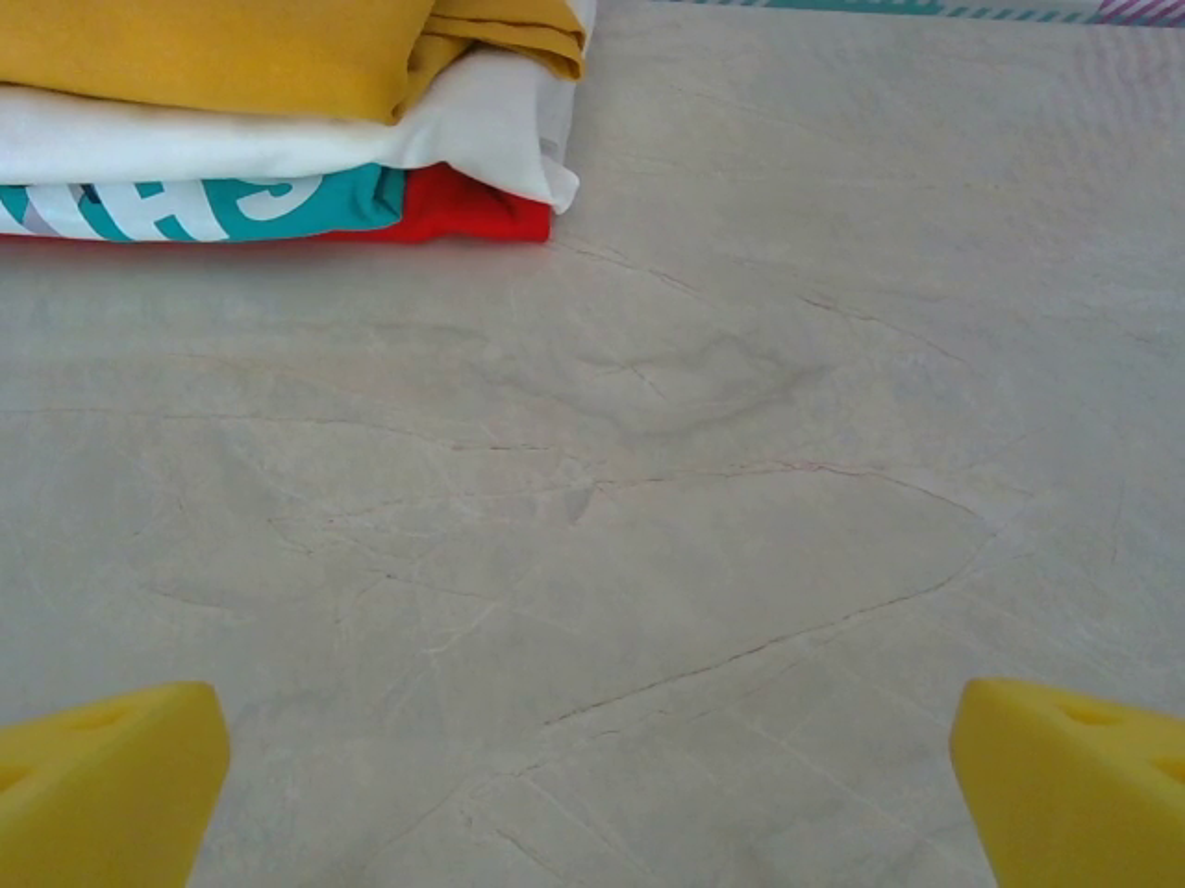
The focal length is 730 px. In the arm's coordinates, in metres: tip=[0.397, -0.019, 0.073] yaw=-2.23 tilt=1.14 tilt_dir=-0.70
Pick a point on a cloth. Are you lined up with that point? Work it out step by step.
Cloth: pixel (356, 60)
Going straight down, the gripper lands at: (567, 819)
Offset right in the image ≈ -0.056 m
Offset up in the image ≈ 0.154 m
Image right, in the arm's axes = (cos(yaw), sin(yaw)) = (cos(-2.23), sin(-2.23)) = (-0.612, -0.790)
Image up, in the arm's axes = (-sin(yaw), cos(yaw)) = (0.790, -0.612)
Move = offset right · image right + offset up · image up = -0.056 · (-0.612, -0.790) + 0.154 · (0.790, -0.612) = (0.156, -0.050) m
New position = tip + move = (0.397, -0.019) + (0.156, -0.050) = (0.553, -0.069) m
Distance to move = √(0.156² + (-0.050)²) = 0.164 m
Lined up (within 0.02 m)? 0.164 ≥ 0.02, so no
